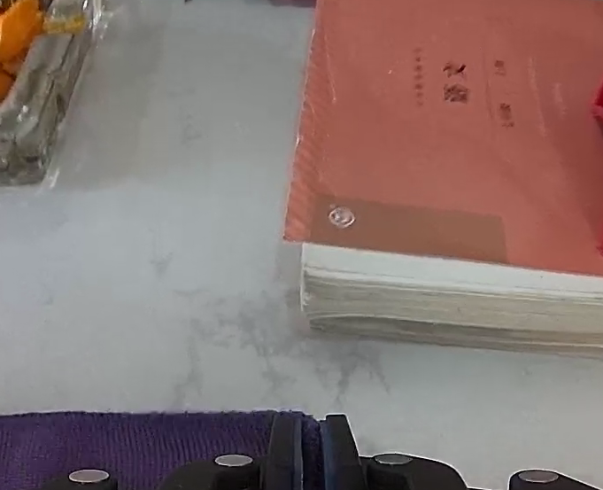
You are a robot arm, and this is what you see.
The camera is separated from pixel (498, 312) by 7.7 in.
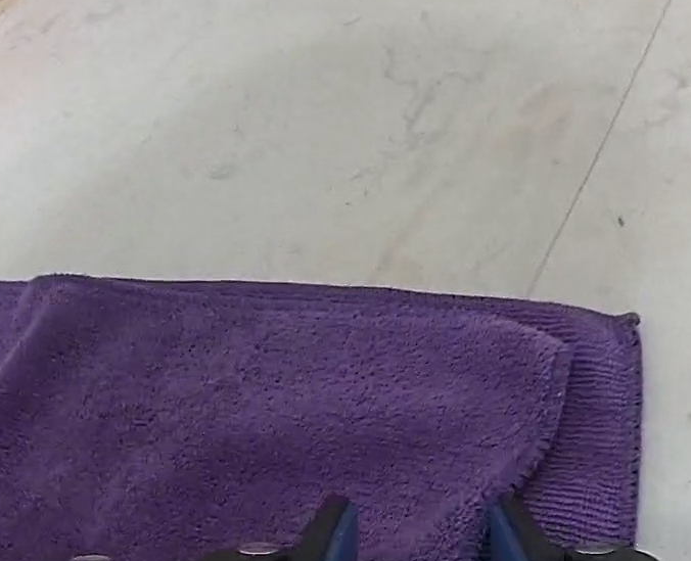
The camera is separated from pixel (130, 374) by 9.7 in.
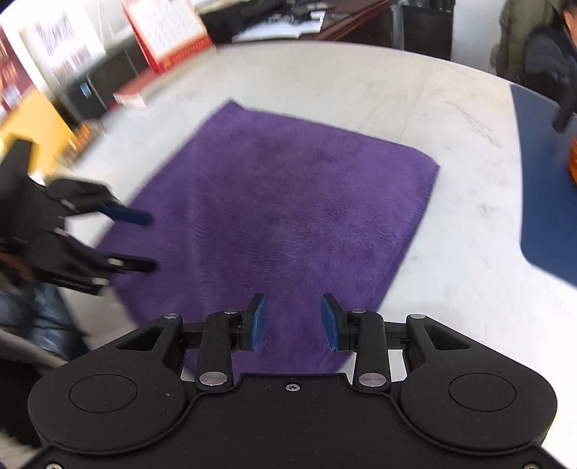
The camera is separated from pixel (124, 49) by 20.9 in.
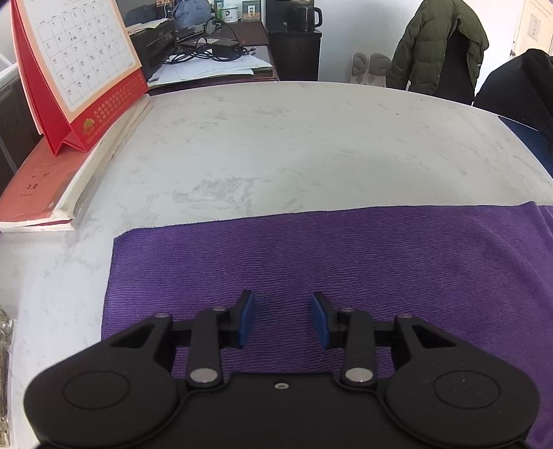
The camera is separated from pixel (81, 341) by 5.9 in.
